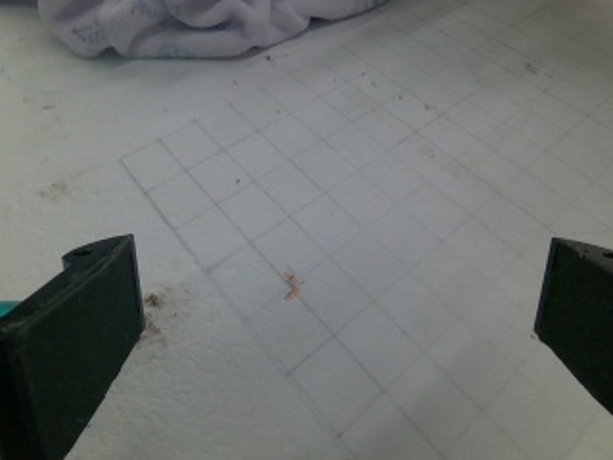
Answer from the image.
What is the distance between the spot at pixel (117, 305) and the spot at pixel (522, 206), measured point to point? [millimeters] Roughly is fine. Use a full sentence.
The distance of the spot at pixel (117, 305) from the spot at pixel (522, 206) is about 164 millimeters.

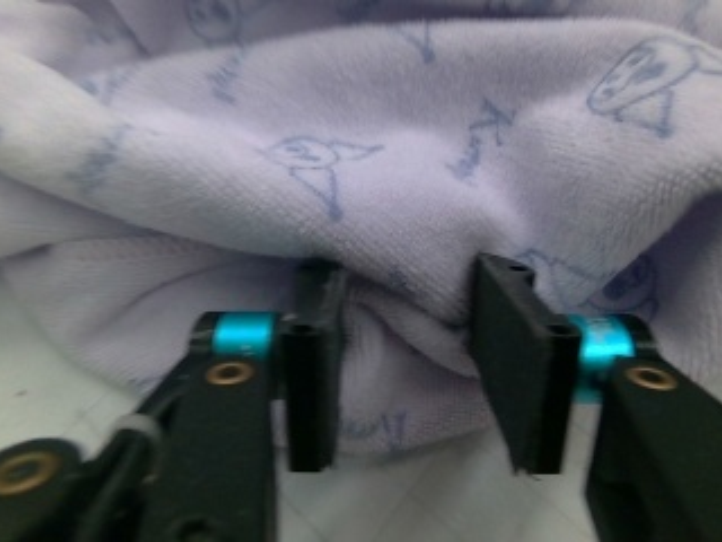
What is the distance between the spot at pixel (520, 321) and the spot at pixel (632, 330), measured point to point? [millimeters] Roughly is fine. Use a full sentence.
The distance of the spot at pixel (520, 321) from the spot at pixel (632, 330) is about 21 millimeters.

